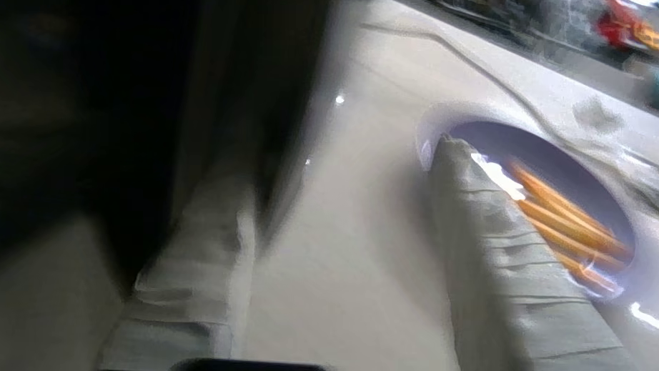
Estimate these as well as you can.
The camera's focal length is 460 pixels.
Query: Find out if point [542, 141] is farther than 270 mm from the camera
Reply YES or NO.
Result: YES
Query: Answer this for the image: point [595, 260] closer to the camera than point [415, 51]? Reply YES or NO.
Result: YES
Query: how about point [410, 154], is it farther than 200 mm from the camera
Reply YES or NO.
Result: YES
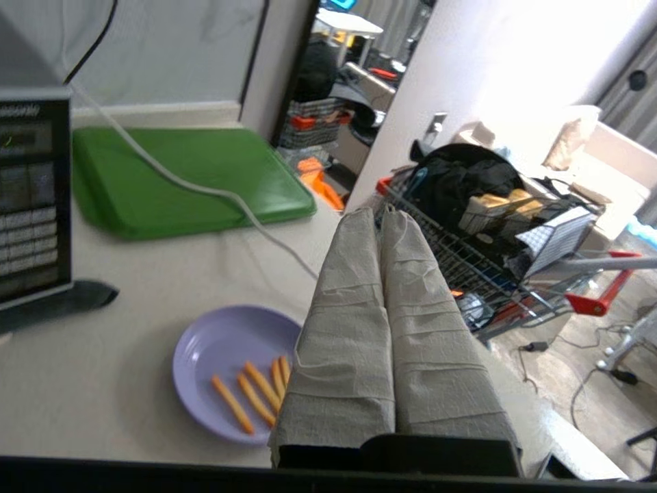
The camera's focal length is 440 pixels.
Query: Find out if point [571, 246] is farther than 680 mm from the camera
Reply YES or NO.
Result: YES
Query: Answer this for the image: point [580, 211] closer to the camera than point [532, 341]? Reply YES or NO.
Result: YES
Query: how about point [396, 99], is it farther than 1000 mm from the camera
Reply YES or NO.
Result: YES
